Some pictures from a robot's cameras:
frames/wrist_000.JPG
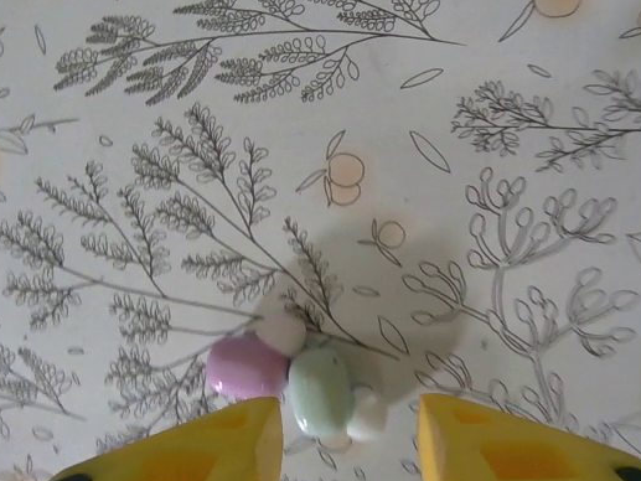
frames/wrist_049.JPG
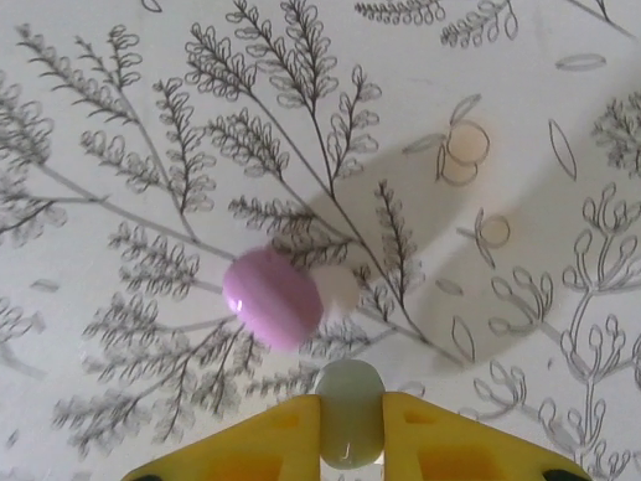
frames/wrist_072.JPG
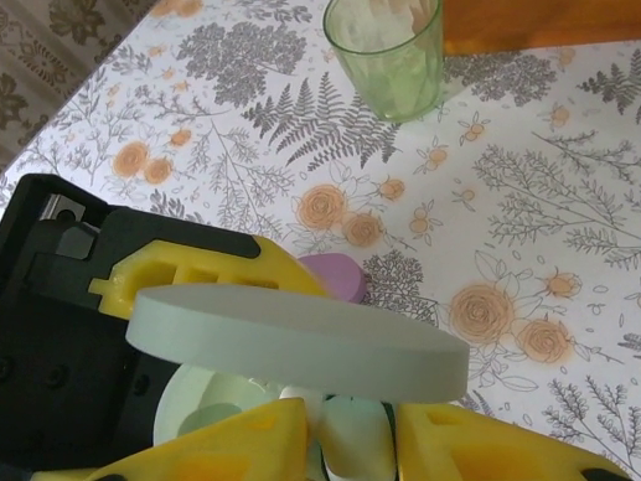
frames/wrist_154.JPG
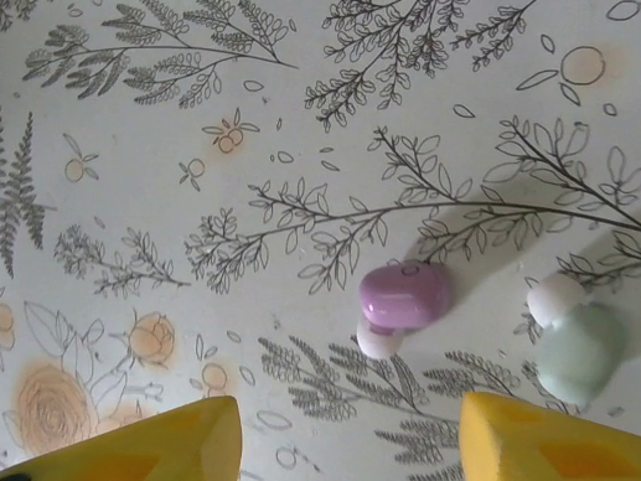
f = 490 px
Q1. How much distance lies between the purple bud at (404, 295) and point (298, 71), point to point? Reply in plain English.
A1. Roughly 7.0 cm in a straight line.

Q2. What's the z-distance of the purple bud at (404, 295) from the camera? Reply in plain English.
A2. 11.1 cm from the camera.

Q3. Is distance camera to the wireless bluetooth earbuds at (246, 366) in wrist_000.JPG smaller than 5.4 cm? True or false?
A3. False

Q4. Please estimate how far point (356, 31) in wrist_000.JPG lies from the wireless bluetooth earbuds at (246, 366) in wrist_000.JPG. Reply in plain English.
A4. Straight line: 8.9 cm.

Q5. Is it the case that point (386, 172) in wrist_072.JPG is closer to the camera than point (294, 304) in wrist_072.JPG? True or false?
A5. False

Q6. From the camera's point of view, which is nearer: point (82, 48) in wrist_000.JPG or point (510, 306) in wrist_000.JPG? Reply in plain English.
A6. That would be point (510, 306) in wrist_000.JPG.

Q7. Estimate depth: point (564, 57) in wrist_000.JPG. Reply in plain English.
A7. I'd say 11.4 cm.

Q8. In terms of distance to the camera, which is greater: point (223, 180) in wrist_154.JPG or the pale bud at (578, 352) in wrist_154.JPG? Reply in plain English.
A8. I think point (223, 180) in wrist_154.JPG.

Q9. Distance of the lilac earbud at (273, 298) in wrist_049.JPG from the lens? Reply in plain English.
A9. Somewhere near 9.1 cm.

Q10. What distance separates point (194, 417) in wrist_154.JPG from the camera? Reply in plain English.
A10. About 8.2 cm.

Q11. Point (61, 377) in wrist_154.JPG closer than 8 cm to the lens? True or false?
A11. False

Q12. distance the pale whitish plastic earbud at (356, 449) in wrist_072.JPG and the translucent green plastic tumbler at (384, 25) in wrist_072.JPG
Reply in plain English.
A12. Roughly 34.6 cm in a straight line.

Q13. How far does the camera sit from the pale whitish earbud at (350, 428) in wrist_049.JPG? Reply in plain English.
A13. 9.3 cm from the camera.

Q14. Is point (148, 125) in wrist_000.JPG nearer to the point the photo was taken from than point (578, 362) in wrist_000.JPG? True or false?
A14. False

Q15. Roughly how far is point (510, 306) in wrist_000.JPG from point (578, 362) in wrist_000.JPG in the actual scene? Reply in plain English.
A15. I'd say 2.1 cm.

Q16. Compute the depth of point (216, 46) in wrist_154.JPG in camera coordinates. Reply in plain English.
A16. 14.6 cm or so.

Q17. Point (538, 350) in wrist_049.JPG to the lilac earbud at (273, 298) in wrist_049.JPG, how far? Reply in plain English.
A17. About 6.5 cm, straight-line.

